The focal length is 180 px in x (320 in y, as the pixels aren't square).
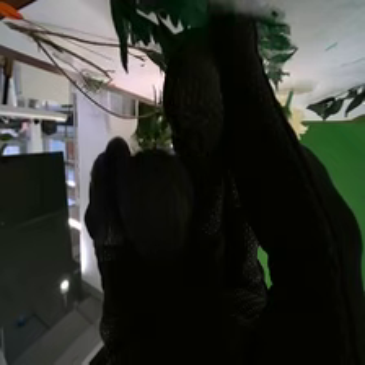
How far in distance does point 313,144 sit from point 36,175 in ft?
4.96

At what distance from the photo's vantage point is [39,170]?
765 mm

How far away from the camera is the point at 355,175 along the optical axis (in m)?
1.10

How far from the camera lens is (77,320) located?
310.7cm

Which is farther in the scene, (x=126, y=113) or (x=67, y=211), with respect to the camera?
(x=126, y=113)

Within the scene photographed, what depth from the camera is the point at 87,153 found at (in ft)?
10.27

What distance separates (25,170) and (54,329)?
3183 mm

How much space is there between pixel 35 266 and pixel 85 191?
8.884 ft

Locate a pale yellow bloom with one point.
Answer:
(296,121)

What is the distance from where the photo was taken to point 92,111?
9.838 feet

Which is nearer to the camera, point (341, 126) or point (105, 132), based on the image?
point (341, 126)

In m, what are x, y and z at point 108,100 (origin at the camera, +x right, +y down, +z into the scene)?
(-1.147, -0.688, 2.772)

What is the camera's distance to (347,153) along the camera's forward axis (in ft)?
3.64

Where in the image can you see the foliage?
(124, 28)

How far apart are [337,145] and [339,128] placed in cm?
6.2

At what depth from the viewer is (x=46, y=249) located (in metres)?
0.79

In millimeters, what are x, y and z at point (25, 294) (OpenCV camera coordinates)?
(-628, 251, 721)

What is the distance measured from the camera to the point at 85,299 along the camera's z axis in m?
3.38

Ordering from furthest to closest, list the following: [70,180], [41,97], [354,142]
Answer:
[70,180], [41,97], [354,142]
